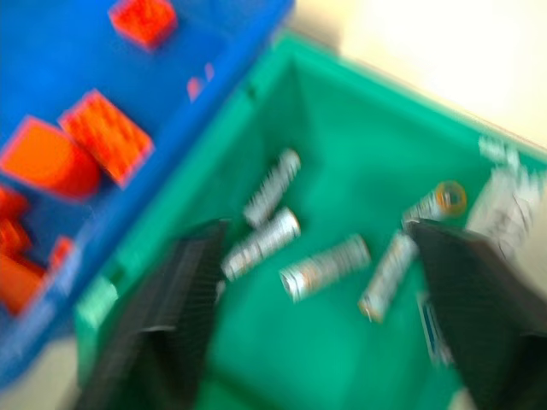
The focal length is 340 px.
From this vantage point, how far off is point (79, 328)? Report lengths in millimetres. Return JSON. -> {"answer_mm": 117}
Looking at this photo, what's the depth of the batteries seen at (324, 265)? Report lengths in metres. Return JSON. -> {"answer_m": 0.186}
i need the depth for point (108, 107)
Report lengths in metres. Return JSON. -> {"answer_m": 0.212}
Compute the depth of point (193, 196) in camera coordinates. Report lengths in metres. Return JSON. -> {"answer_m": 0.131}
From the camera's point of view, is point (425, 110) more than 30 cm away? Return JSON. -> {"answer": false}
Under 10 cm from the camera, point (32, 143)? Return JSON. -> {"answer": false}
